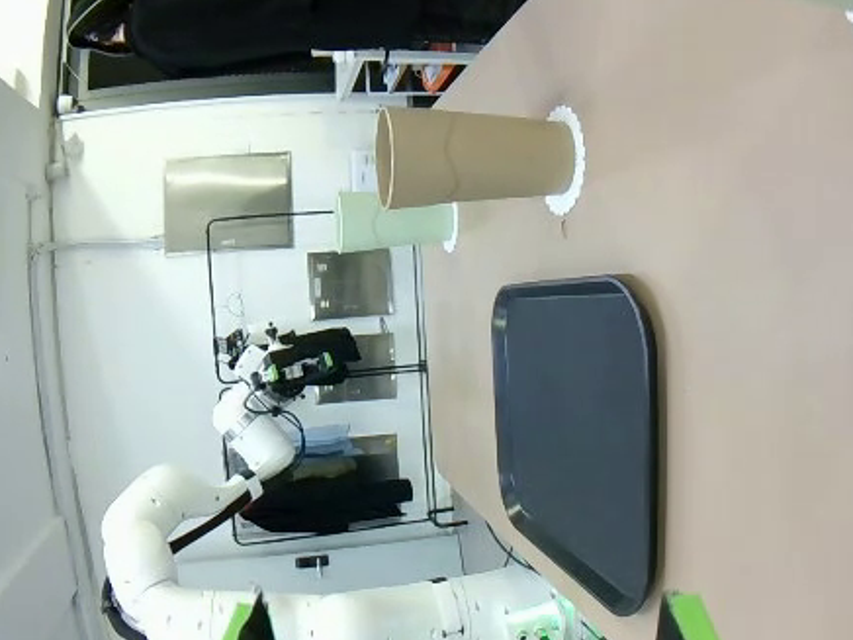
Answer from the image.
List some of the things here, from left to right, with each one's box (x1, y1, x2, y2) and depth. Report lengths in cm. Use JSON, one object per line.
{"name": "light green cup", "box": [337, 192, 458, 252], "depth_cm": 96.5}
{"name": "brown paper cup", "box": [376, 108, 575, 209], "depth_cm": 52.8}
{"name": "white lace doily", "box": [546, 106, 585, 217], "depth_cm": 60.3}

